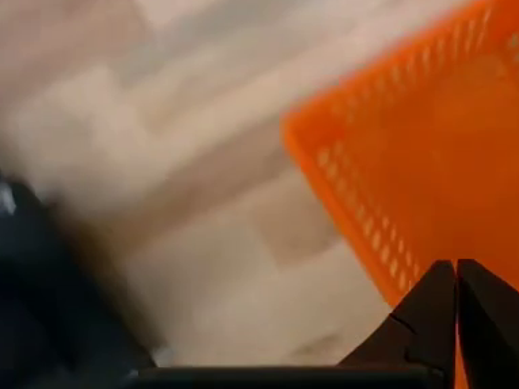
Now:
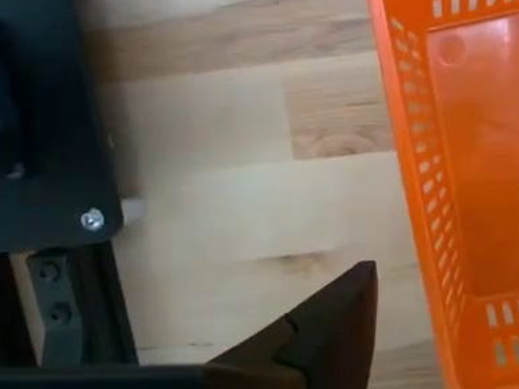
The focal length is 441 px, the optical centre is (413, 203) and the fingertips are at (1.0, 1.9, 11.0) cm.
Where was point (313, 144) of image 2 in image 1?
[291, 252]
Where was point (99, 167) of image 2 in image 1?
[126, 339]
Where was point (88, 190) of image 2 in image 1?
[124, 359]
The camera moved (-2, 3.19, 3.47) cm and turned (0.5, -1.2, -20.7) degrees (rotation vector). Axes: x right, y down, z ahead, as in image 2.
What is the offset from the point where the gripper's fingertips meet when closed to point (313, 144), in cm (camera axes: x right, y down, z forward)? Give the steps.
In image 1: (291, 252)
Lens distortion: small
Without the rotation = (291, 252) rotated by (-0.5, 1.2, 20.7) degrees = (291, 211)
Parallax in y = 211 - 144 = 67 px
Pixels from centre = 211 - 203 = 8 px
Depth = (focal length * move down - pixels from centre * move ahead) / parallax = (441 * 3.19 - 8 * 3.47) / 67 = (1406.79 - 27.76) / 67 = 1379.03 / 67 = 20.6 cm
Right of the camera = (x - centre x) * depth / focal length = (313 - 413) * 20.6 / 441 = -4.7 cm
Down from the camera = (y - centre y) * depth / focal length = (144 - 203) * 20.6 / 441 = -2.8 cm
From the fingertips = (right, down, depth) - fingertips = (-4.7, -2.8, 20.6) - (1.0, 1.9, 11.0) = (-5.7, -4.7, 9.6) cm
If I closed now, would that point be between the fingertips? no
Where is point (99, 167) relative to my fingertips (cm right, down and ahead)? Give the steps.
In image 1: (126, 339)
Lens distortion: small
Without the rotation = (126, 339) rotated by (-0.5, 1.2, 20.7) degrees = (109, 234)
Parallax in y = 234 - 167 = 67 px
Pixels from centre = 234 - 203 = 31 px
Depth = (focal length * move down - pixels from centre * move ahead) / parallax = (441 * 3.19 - 31 * 3.47) / 67 = (1406.79 - 107.57) / 67 = 1299.22 / 67 = 19.4 cm
Right of the camera: about -14.0 cm
Down from the camera: about -1.6 cm
From the fingertips = (right, down, depth) - fingertips = (-14.0, -1.6, 19.4) - (1.0, 1.9, 11.0) = (-15.0, -3.5, 8.4) cm
If I closed now, would that point be between the fingertips? no
